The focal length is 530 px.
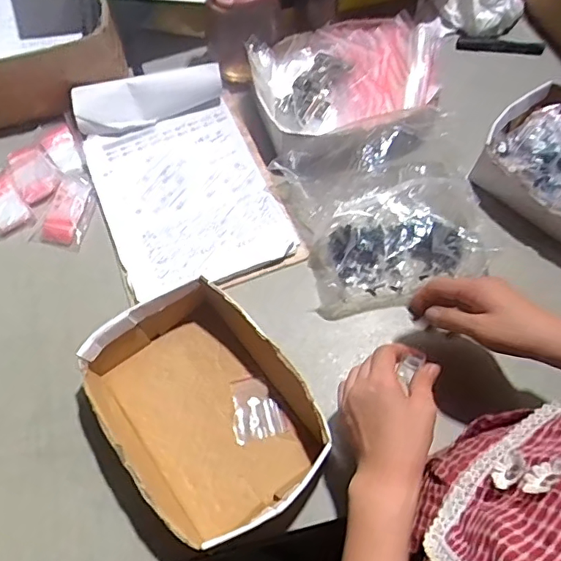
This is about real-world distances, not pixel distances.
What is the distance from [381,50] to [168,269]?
0.431 meters

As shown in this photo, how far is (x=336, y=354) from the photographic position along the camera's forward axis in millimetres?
626

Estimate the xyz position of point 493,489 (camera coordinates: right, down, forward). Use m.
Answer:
(0.138, 0.136, 0.345)

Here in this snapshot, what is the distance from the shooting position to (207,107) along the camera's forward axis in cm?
78.8

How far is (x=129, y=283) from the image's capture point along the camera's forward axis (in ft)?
2.136

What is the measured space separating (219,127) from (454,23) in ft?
1.343

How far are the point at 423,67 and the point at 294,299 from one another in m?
0.354

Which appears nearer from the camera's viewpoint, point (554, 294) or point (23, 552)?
point (23, 552)

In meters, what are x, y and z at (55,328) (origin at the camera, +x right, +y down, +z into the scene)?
(-0.267, 0.057, 0.630)

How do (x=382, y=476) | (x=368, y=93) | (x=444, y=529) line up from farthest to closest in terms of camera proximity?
(x=368, y=93) > (x=382, y=476) > (x=444, y=529)

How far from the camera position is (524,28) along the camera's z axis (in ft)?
2.681

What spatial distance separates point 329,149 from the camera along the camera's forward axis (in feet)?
2.233

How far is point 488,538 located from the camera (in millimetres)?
297

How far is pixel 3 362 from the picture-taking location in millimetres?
614

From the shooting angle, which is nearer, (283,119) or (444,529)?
(444,529)

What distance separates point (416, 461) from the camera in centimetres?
45.6

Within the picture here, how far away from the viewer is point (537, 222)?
66.3 cm

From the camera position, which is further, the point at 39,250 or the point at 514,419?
the point at 39,250

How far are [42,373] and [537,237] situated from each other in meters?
0.621

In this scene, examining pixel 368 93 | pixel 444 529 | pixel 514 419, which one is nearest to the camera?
pixel 444 529

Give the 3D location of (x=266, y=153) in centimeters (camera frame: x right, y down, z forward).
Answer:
(-2.1, -18.3, 76.6)

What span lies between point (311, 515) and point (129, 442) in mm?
202

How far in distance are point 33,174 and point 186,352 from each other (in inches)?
12.87
